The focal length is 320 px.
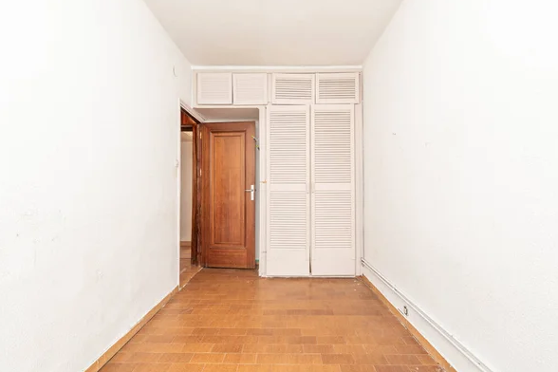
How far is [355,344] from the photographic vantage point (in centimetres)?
227

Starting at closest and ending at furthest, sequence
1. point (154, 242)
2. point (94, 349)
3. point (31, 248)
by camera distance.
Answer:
point (31, 248) → point (94, 349) → point (154, 242)

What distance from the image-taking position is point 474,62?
1.67 metres

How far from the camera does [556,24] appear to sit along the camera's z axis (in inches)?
46.3

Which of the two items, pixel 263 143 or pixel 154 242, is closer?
pixel 154 242

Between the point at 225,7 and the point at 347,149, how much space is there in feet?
7.00

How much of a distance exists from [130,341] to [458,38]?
2934 millimetres

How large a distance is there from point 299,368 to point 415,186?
1.52 metres

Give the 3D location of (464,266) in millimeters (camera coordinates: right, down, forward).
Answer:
(1023, 442, 1755)

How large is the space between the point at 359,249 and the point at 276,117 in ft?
6.38

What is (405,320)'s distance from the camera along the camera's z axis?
2571 mm

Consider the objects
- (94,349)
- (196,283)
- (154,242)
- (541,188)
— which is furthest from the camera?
(196,283)

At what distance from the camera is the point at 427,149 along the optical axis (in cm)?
222

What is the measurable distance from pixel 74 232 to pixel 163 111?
1.64 meters

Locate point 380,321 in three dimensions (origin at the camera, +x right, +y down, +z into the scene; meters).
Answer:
(0.85, 1.13, 2.66)

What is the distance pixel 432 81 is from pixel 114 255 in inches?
97.1

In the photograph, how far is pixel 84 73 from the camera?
187 centimetres

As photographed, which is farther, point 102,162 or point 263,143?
point 263,143

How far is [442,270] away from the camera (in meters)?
1.99

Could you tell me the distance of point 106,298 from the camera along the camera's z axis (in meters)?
2.08

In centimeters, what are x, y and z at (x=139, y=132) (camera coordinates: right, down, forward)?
(-113, -43, 255)

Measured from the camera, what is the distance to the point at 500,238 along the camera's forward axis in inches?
57.9

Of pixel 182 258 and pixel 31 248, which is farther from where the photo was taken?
pixel 182 258
